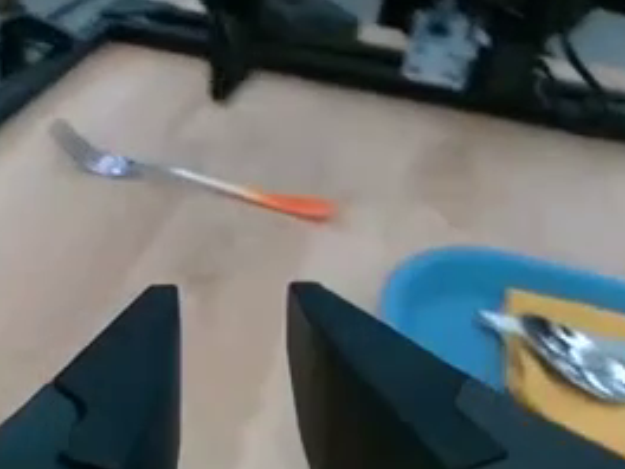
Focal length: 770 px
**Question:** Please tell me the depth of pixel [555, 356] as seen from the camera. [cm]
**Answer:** 42.3

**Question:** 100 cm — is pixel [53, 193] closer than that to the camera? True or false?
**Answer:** true

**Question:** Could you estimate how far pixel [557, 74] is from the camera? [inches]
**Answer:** 29.1

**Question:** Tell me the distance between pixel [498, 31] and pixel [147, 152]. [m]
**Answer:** 0.321

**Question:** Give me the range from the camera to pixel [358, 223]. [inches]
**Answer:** 20.8

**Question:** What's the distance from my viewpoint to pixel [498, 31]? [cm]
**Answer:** 68.0

